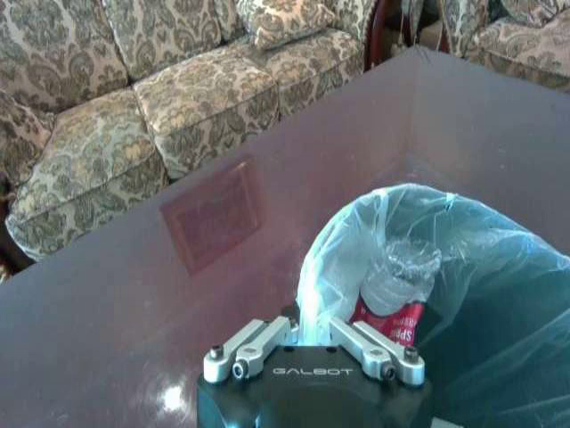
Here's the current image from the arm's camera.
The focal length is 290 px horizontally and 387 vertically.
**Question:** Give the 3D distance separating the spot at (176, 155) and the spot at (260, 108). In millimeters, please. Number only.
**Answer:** 385

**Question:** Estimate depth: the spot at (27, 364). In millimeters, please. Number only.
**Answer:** 554

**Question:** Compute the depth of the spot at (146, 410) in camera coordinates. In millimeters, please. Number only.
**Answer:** 469

